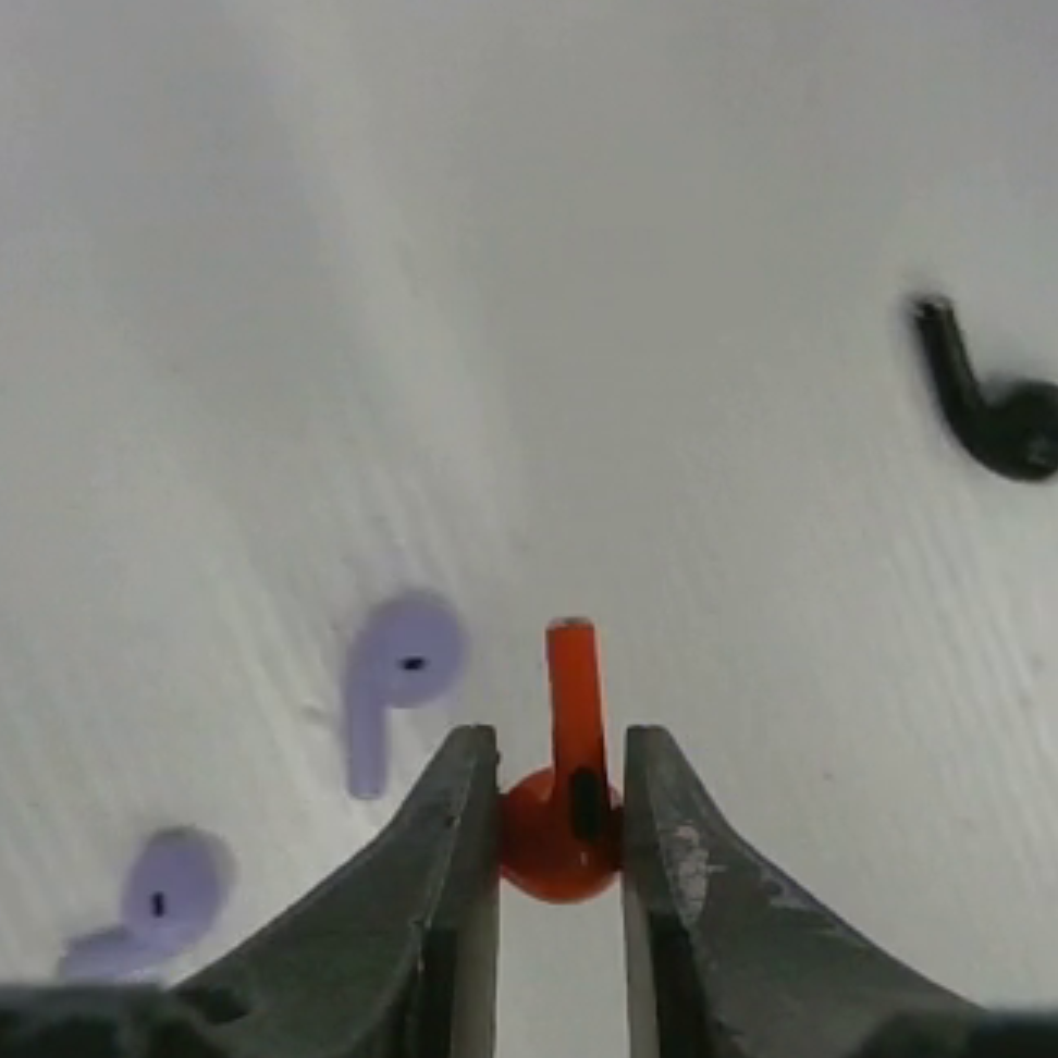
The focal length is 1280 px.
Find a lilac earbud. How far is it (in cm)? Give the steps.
Pixel: (406, 657)
Opposite edges: (347, 748), (443, 600)
Apparent size = √((443 − 347)² + (748 − 600)²) = 176 px
Real size ≈ 2.8 cm
Distance = focal length × real size ÷ apparent size = 1280 × 2.8 ÷ 176 = 20.4 cm
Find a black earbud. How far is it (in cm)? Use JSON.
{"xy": [1023, 429], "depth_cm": 18.9}
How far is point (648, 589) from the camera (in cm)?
20.0
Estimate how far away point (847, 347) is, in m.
0.194
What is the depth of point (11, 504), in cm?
19.6
